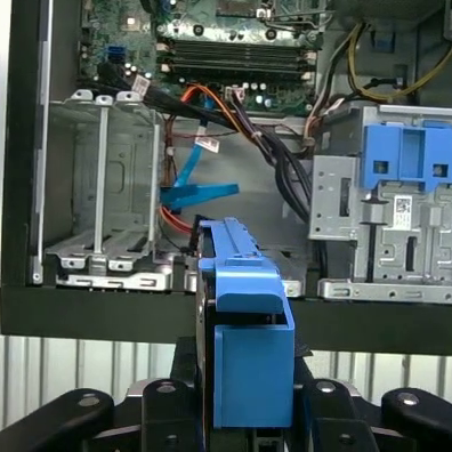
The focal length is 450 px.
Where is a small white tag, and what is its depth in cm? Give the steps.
Location: (402, 201)
Edge pixels: (401, 230), (403, 196)
Span in pixels = √((403 - 401)² + (230 - 196)²) = 34 px
Real span ≈ 2.5 cm
Distance = focal length · real span / span in pixels = 450 · 2.5 / 34 = 33.1 cm
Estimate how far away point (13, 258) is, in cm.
31.5
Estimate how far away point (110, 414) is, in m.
0.106
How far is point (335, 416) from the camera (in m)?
0.101
